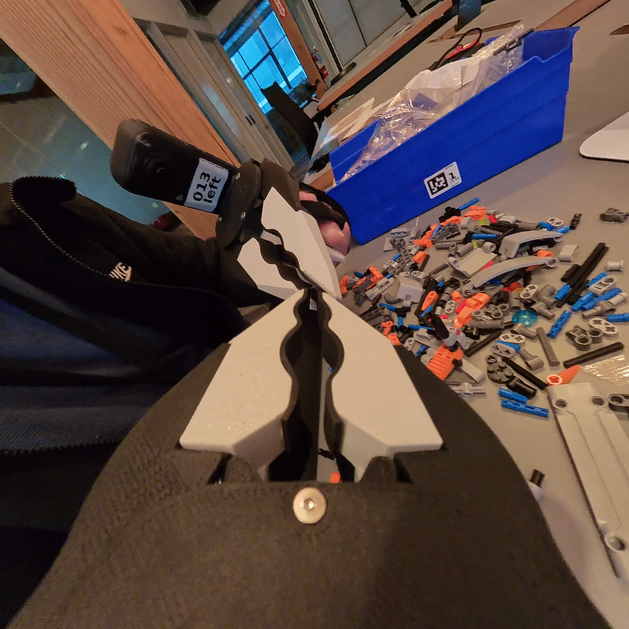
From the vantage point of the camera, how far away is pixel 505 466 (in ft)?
0.195

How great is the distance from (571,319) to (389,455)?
0.213 m

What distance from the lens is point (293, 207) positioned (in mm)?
178

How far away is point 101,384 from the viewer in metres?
0.258

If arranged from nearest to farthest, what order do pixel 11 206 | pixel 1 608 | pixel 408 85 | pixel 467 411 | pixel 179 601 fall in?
1. pixel 179 601
2. pixel 467 411
3. pixel 1 608
4. pixel 11 206
5. pixel 408 85

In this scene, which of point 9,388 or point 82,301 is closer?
point 9,388

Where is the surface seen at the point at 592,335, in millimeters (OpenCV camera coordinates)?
(181, 14, 178)

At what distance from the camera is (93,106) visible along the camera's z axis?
58.4 centimetres

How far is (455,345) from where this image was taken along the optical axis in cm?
21.1

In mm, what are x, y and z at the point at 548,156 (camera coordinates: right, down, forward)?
(273, -185, 323)

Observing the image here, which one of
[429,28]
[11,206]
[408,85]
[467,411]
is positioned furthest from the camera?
[429,28]

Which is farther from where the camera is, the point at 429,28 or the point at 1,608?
the point at 429,28

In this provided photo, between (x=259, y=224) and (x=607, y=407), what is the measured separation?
0.251 meters

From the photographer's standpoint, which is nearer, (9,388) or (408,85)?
(9,388)

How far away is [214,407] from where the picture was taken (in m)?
0.071

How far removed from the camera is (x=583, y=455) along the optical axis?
14.1 centimetres

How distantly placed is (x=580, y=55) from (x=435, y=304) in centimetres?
52.3

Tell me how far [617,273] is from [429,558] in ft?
0.856

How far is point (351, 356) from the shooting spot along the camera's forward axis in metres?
0.089

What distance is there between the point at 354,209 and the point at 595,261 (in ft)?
0.864

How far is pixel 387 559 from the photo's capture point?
4.3 cm

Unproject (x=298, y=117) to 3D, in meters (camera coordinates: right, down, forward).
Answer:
(-0.120, -1.457, 2.042)

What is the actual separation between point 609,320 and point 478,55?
364mm
